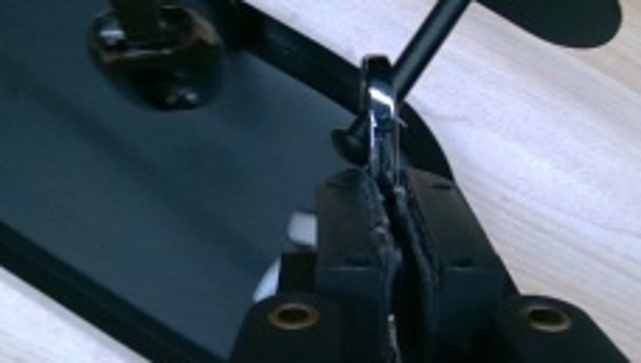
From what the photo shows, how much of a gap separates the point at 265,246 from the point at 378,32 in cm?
11.9

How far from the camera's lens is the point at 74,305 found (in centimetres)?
28.8

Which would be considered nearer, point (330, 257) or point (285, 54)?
point (330, 257)

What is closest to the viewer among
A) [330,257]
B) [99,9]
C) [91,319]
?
[330,257]

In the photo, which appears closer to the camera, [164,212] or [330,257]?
[330,257]

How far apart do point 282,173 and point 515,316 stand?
0.742ft

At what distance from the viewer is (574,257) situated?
11.25 inches

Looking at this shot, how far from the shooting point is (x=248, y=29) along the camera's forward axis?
0.29 m

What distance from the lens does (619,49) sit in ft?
0.98

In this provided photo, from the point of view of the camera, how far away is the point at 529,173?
292 millimetres

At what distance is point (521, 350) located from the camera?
0.217 feet

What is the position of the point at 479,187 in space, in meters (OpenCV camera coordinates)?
(0.076, 0.003, 0.292)

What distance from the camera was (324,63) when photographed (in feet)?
0.94

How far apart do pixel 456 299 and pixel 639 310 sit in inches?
9.76

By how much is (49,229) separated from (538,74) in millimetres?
248

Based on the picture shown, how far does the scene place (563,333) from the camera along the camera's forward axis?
0.07m

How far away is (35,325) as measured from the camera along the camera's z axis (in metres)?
0.29

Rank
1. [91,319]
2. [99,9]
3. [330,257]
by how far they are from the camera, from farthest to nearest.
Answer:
[99,9] > [91,319] > [330,257]

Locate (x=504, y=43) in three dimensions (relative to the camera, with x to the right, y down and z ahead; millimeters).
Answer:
(91, -68, 302)

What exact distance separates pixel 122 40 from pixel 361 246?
103 millimetres

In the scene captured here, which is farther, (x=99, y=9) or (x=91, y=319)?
(x=99, y=9)

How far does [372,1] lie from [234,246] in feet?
0.46

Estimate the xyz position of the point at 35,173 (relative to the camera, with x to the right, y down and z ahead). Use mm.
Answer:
(-138, -4, 298)
